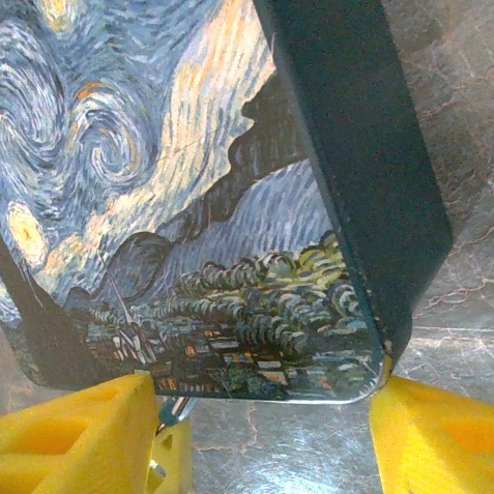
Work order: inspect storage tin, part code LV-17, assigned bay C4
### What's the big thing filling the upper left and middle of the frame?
It's a dark-sided box with a painting printed on its top face.

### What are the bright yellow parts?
They're the fingers of the gripper.

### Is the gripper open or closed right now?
It's open, with the two fingers spread wide apart.

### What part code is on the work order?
LV-17

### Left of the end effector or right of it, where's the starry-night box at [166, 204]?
left

